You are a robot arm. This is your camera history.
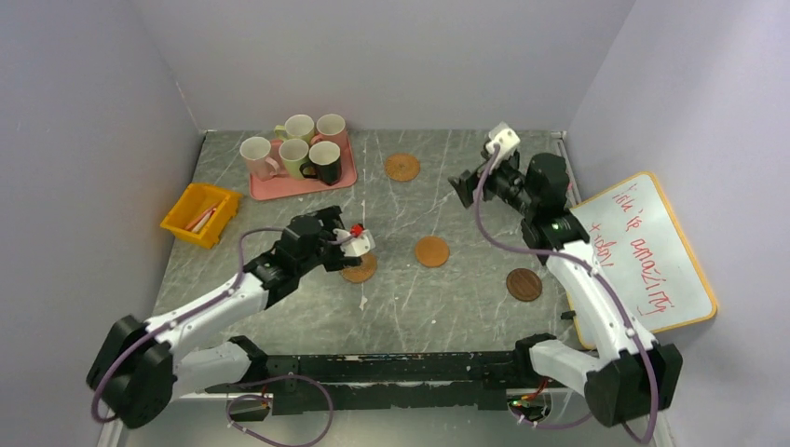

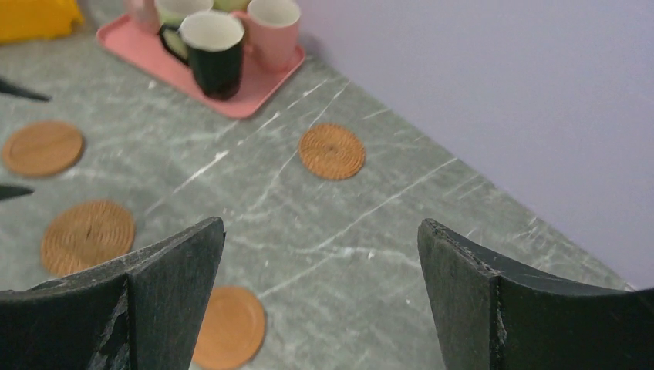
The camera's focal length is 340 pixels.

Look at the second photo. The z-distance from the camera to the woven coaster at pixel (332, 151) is 53.5 centimeters.
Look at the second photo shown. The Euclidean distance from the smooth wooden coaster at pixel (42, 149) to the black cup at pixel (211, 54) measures 25.8 centimeters.
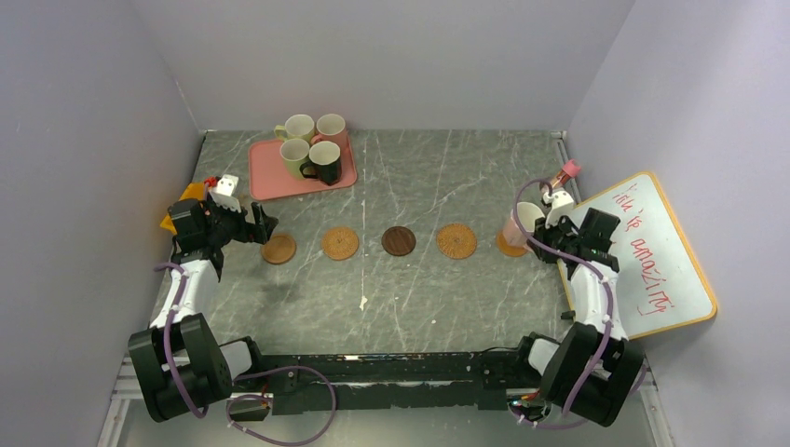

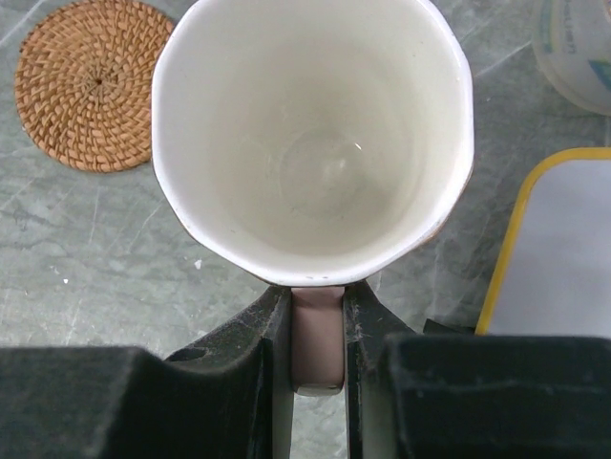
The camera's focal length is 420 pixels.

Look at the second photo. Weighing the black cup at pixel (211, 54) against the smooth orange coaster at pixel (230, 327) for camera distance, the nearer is the smooth orange coaster.
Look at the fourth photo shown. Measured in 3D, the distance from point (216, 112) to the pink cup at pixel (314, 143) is 5.1 centimeters.
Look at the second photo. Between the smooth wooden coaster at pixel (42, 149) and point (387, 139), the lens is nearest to the smooth wooden coaster at pixel (42, 149).
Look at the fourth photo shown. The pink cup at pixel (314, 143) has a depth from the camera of 16.2 centimeters.
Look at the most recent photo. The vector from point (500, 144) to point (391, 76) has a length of 15.0 centimeters.
